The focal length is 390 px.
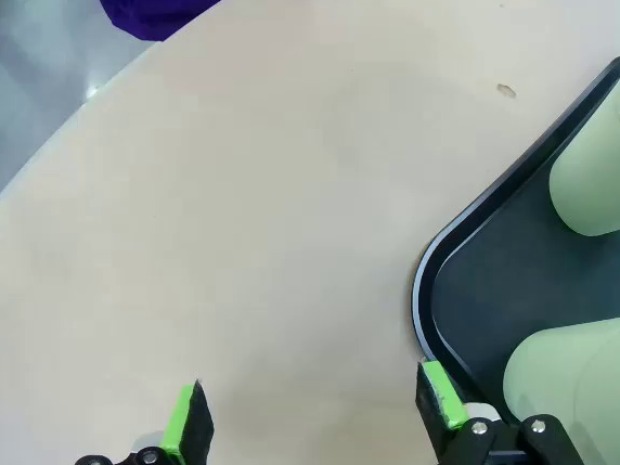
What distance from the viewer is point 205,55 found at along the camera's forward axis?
0.281 m

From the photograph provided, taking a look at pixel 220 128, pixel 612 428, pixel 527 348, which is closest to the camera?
pixel 612 428

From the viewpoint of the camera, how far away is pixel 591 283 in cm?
21.7

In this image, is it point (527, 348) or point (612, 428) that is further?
point (527, 348)

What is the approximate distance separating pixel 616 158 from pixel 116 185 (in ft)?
1.026

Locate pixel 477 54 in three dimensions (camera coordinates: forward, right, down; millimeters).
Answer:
(270, 131, -141)

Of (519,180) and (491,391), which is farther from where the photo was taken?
(519,180)

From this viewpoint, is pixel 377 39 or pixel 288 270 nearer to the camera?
pixel 288 270

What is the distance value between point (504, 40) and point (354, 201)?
7.70 inches

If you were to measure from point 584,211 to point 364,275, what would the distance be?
5.75 inches

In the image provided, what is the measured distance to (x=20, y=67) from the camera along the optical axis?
1.390 meters

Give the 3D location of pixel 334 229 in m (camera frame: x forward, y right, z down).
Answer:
(0.242, 0.015, -0.002)

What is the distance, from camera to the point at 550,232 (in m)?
0.228

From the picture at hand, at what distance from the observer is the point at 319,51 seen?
27.4cm

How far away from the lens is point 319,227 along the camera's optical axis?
0.243 m

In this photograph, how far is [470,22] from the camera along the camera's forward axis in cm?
27.8

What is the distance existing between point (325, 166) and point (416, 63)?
0.110m

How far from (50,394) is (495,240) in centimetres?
32.9

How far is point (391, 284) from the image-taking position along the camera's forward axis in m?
0.232

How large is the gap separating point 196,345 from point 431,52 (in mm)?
267

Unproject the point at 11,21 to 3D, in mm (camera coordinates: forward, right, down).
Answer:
(1485, -1650, -1181)

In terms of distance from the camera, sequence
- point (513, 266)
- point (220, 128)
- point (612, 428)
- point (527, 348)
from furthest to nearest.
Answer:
point (220, 128), point (513, 266), point (527, 348), point (612, 428)

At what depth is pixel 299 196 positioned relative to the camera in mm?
249
